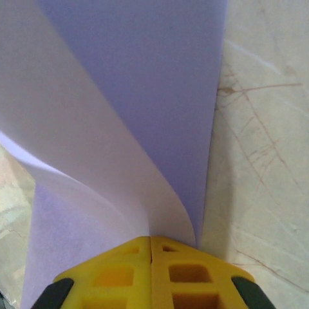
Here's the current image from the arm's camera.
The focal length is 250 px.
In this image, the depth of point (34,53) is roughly 8.7 centimeters.
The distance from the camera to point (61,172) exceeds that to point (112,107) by 3.3 centimeters.
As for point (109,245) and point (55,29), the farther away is point (109,245).
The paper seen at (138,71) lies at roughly 6.5 centimeters from the camera.
